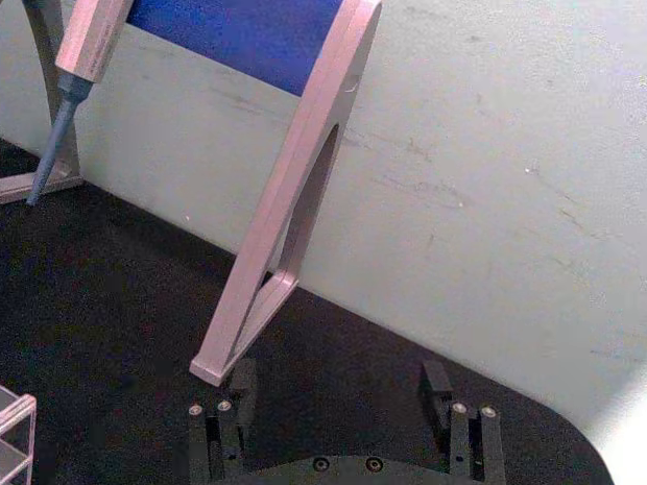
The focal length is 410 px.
Measured point to point, the spot at (183, 78) and the stand seen at (304, 174) are twenty-three centimetres apart.
Out of the spot at (183, 78) and the spot at (150, 474), the one further from the camera is the spot at (183, 78).
Going straight from the spot at (305, 431) to the spot at (602, 194) covers thirty-one centimetres.
The z-distance from the camera to the spot at (286, 65) is twenty-six centimetres.
The nearer to the camera, of the stand seen at (304, 174) and the spot at (602, 194), is the stand seen at (304, 174).
The distance from the camera to the spot at (305, 431) is twenty-nine centimetres.
